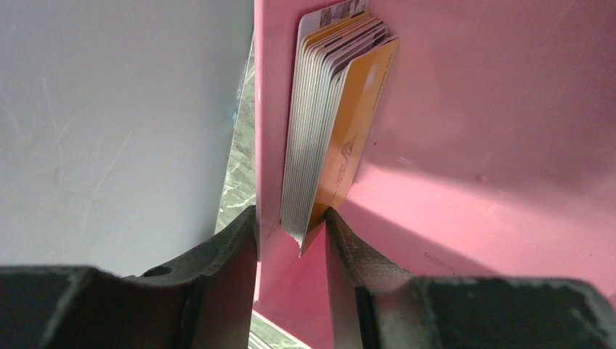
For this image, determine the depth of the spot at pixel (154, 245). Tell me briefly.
It's about 278 mm away.
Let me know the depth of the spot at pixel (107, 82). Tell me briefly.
143 mm, roughly.
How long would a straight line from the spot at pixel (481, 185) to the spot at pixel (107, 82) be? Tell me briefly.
About 177 mm apart.
